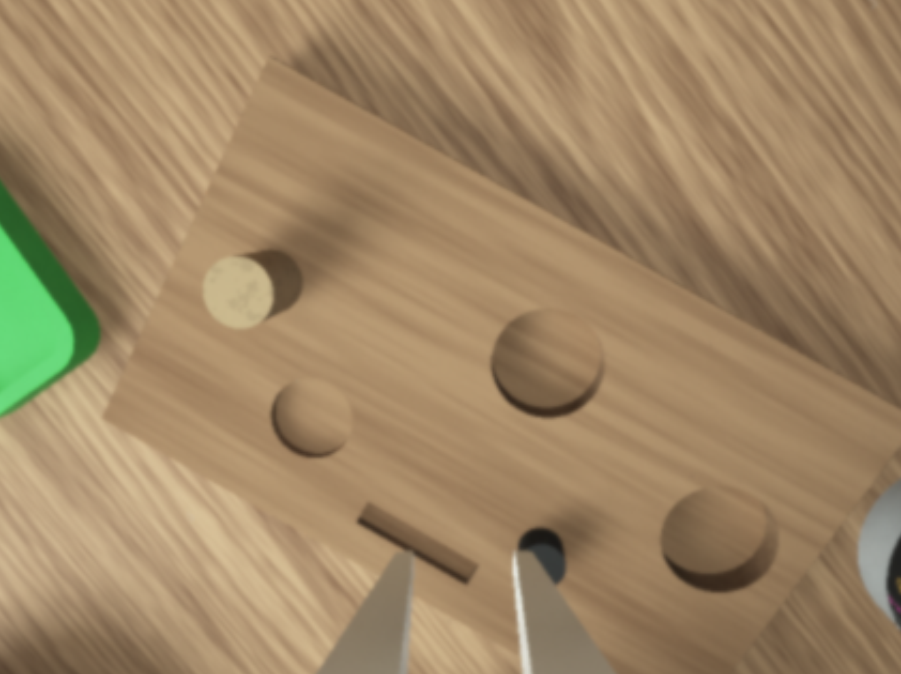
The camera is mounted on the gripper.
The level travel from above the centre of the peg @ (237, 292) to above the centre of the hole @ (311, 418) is 4.3cm.
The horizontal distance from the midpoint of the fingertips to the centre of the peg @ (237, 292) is 7.6cm.
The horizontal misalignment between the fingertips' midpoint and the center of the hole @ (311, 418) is 5.1cm.
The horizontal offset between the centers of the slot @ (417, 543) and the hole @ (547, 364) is 6.9cm.
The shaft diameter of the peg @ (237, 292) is 1.9cm.
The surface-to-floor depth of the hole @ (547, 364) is 1.0cm.
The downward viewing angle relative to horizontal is 77°.
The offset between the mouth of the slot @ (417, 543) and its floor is 0.4cm.
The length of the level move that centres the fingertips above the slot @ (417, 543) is 4.2cm.
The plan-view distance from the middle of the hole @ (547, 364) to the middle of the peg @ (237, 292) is 8.4cm.
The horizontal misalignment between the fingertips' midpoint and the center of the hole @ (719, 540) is 7.6cm.
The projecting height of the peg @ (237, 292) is 2.3cm.
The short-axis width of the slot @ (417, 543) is 0.8cm.
